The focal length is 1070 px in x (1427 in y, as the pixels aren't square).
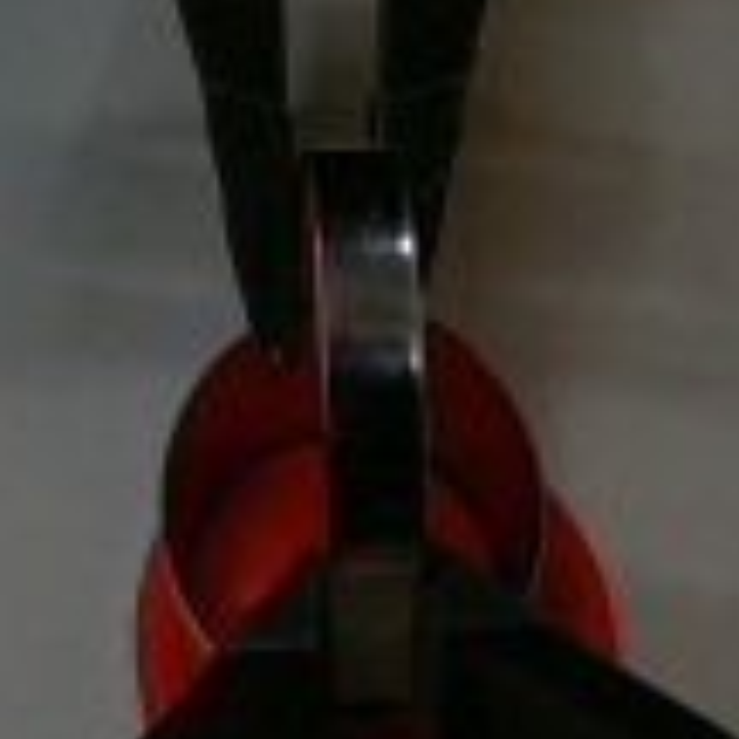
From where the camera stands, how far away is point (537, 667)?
0.115m

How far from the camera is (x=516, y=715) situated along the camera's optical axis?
0.105 meters

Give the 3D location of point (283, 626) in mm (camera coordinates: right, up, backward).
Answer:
(-10, -22, -120)

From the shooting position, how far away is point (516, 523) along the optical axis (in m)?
0.159

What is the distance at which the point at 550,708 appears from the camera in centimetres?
10.8

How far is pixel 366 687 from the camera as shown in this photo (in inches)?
4.93

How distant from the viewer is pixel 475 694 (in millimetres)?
110

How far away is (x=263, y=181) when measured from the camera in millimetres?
168

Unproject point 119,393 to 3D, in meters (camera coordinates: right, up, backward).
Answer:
(-0.043, -0.003, -0.184)

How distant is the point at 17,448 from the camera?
0.179 meters

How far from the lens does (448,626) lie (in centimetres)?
12.0
